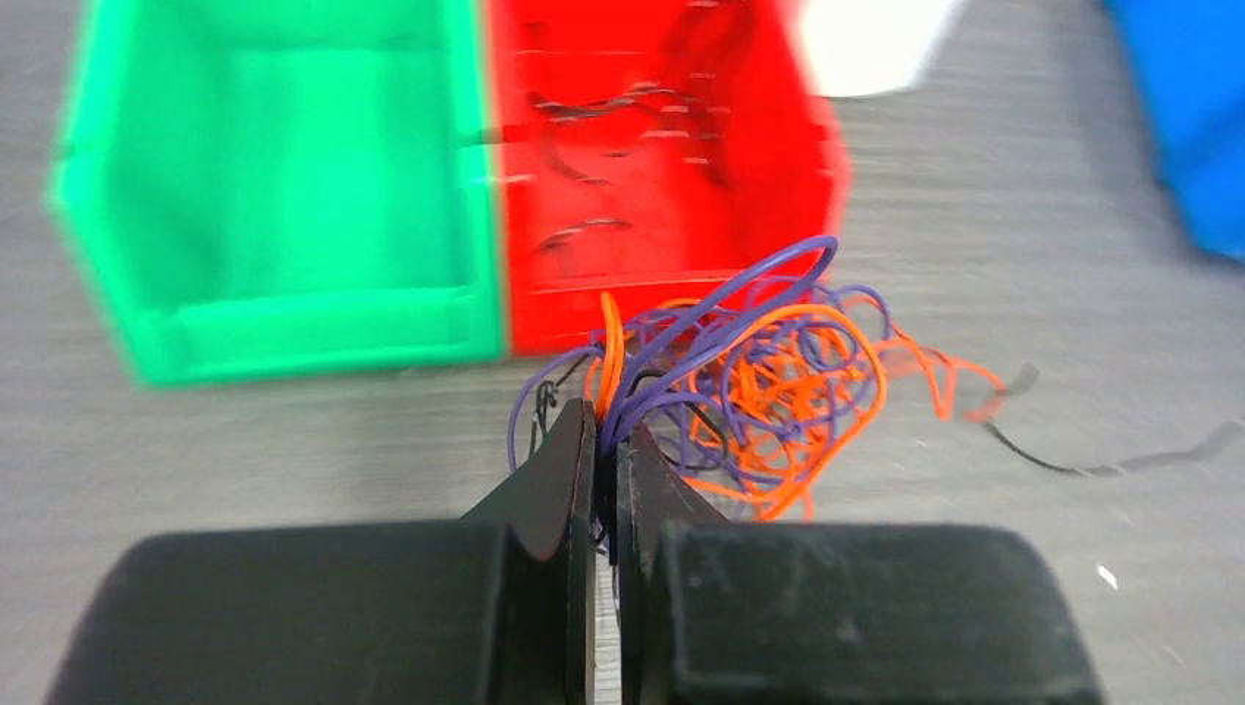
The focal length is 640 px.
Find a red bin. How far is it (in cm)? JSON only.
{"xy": [676, 154], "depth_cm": 30.8}
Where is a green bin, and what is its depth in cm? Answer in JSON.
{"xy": [273, 165], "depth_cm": 27.2}
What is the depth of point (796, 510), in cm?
25.7
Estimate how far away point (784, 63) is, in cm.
24.1
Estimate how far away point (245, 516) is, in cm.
22.4
